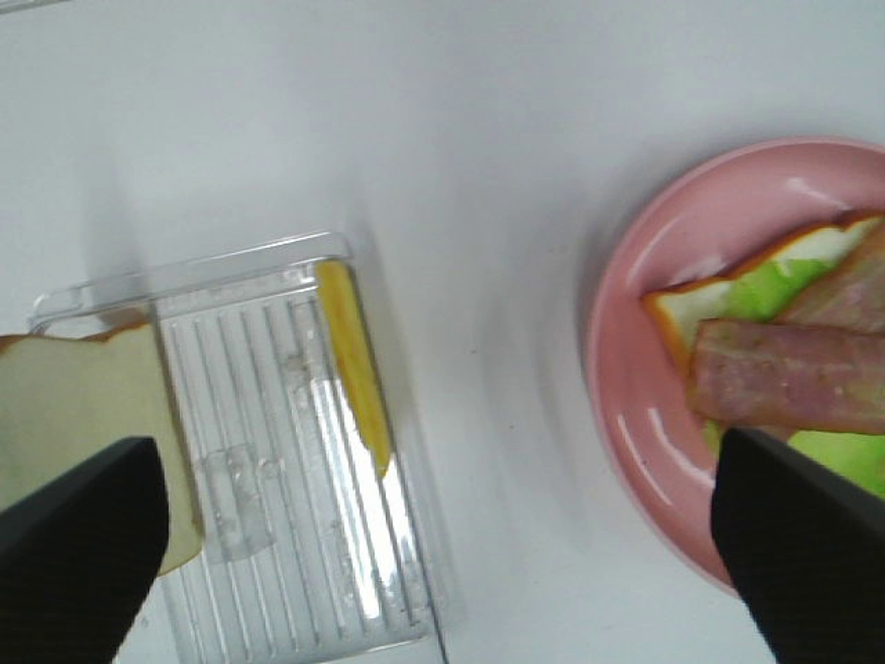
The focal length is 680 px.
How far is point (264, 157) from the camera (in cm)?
32.7
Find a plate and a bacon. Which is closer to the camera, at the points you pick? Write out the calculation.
Plate: pixel (757, 192), depth: about 32.0 cm
Bacon: pixel (799, 376), depth: about 28.9 cm
Comparison: 28.9 < 32.0
Closer to the camera: bacon
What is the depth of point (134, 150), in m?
0.33
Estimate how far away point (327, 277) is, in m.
0.27
